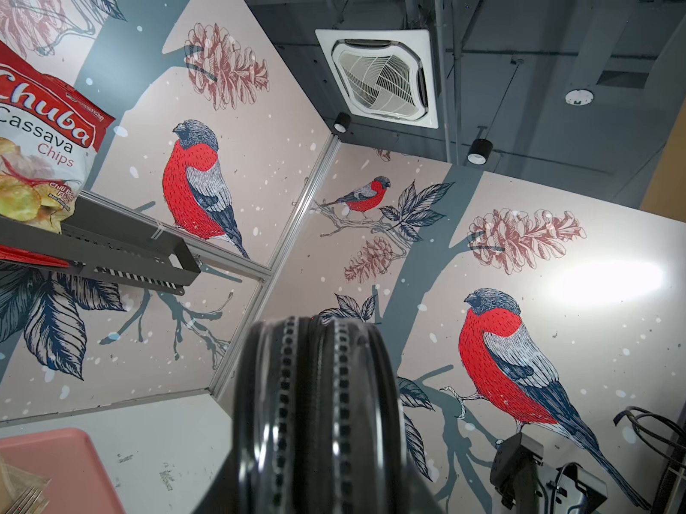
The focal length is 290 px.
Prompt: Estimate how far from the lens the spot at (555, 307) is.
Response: 719 millimetres.

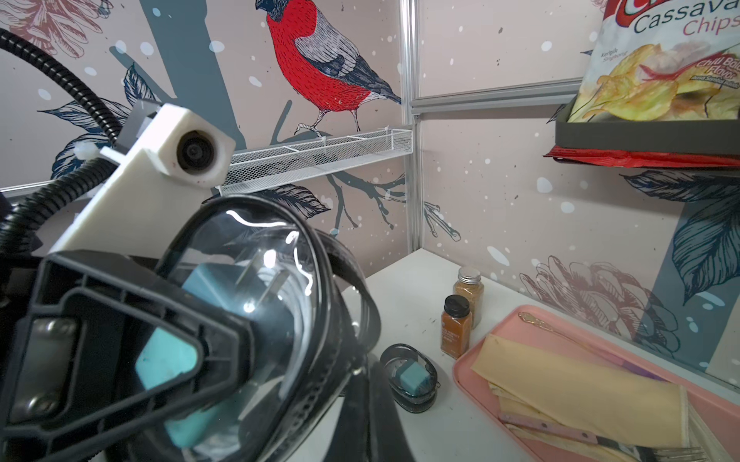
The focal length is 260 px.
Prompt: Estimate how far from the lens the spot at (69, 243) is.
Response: 108 millimetres.

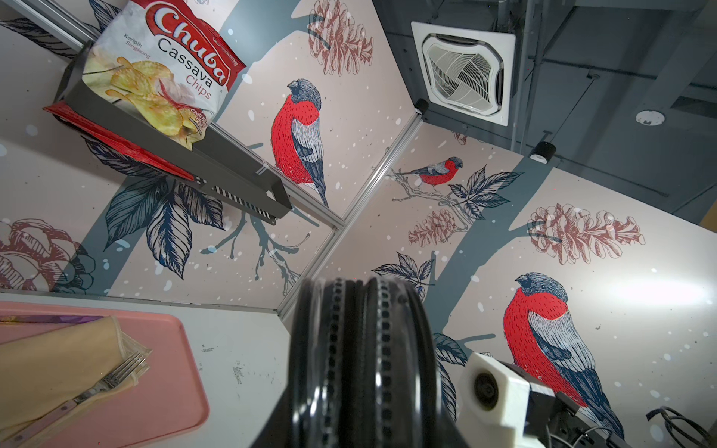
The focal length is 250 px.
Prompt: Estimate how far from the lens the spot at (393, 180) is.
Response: 1017 millimetres.

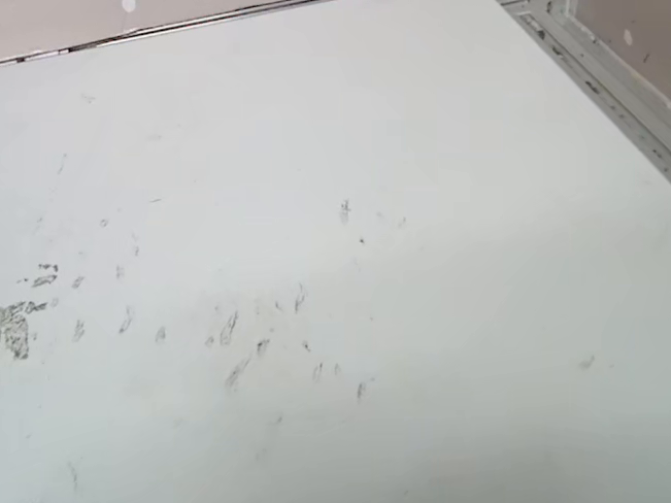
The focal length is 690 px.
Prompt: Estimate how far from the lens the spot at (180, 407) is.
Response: 243 millimetres.

